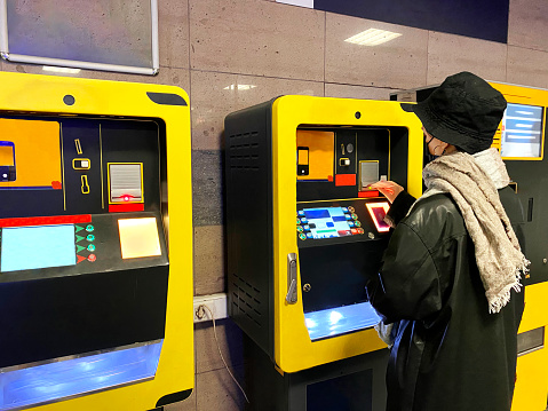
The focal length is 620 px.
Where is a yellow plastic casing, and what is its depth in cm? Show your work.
Pixel: (286, 211)
Endpoints: (295, 371), (339, 99)
Span in pixels = √((339 − 295)² + (371 − 99)²) = 276 px
True span ≈ 95.1 cm
Depth = focal length × true span / span in pixels = 620 × 95.1 / 276 = 213.6 cm
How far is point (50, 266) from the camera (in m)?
1.832
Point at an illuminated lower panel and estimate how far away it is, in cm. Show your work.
Pixel: (340, 321)
Endpoints: (307, 326), (376, 314)
Span in pixels = √((376 − 307)² + (326 − 314)²) = 70 px
True span ≈ 27.1 cm
Depth = focal length × true span / span in pixels = 620 × 27.1 / 70 = 240.0 cm
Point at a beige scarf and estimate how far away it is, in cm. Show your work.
Pixel: (482, 218)
Endpoints: (457, 152), (509, 299)
Span in pixels = √((509 − 457)² + (299 − 152)²) = 156 px
True span ≈ 46.2 cm
Depth = focal length × true span / span in pixels = 620 × 46.2 / 156 = 183.6 cm
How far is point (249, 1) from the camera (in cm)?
261.7
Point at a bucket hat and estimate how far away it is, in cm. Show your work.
Pixel: (462, 112)
Endpoints: (402, 107), (501, 115)
Span in pixels = √((501 − 402)² + (115 − 107)²) = 99 px
True span ≈ 30.1 cm
Depth = focal length × true span / span in pixels = 620 × 30.1 / 99 = 188.5 cm
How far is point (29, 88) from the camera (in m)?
1.767
